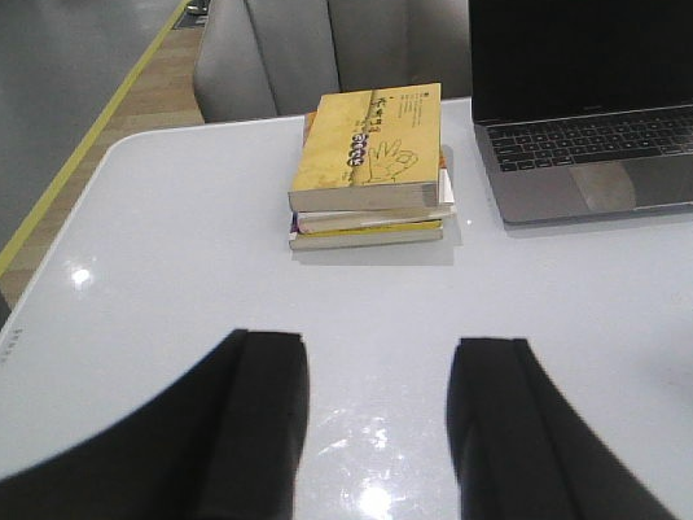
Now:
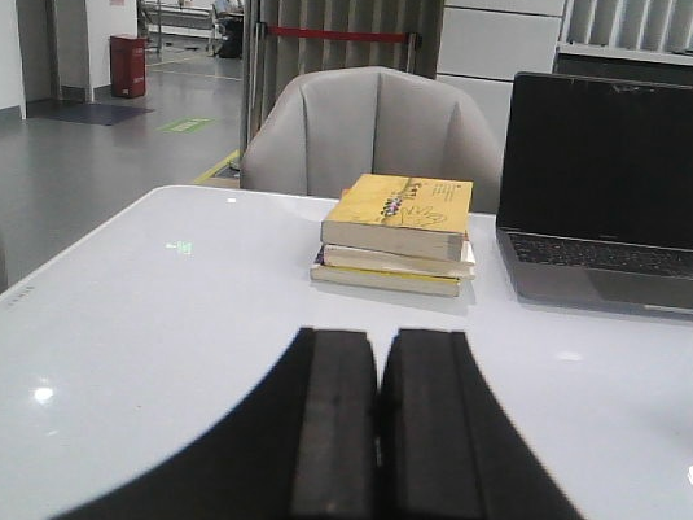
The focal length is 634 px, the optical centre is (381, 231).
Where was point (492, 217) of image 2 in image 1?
[467, 101]
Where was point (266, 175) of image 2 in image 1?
[223, 90]
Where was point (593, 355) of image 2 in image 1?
[584, 291]
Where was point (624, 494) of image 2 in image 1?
hidden
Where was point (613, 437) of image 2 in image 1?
[607, 402]
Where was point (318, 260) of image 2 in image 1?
[293, 227]
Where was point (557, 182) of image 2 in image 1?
[532, 61]
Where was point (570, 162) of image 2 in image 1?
[543, 36]
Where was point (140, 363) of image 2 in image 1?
hidden
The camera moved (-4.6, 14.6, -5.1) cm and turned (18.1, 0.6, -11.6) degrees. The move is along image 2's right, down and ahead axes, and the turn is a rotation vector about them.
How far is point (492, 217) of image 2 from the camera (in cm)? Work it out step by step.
In image 1: (467, 101)
Lens distortion: small
Without the rotation = (467, 101) rotated by (-18.1, -0.6, 11.6) degrees = (463, 321)
Disparity in y = 321 - 217 = 104 px
Pixels from centre = 321 - 231 = 90 px
Depth = (focal length * move down - pixels from centre * move ahead) / disparity = (634 * 14.6 - 90 * (-5.1)) / 104 = (9256.4 - (-459)) / 104 = 9715.4 / 104 = 93.4 cm
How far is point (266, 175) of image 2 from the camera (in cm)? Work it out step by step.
In image 1: (223, 90)
Lens distortion: small
Without the rotation = (223, 90) rotated by (-18.1, -0.6, 11.6) degrees = (231, 262)
Disparity in y = 262 - 175 = 87 px
Pixels from centre = 262 - 231 = 31 px
Depth = (focal length * move down - pixels from centre * move ahead) / disparity = (634 * 14.6 - 31 * (-5.1)) / 87 = (9256.4 - (-158.1)) / 87 = 9414.5 / 87 = 108.2 cm
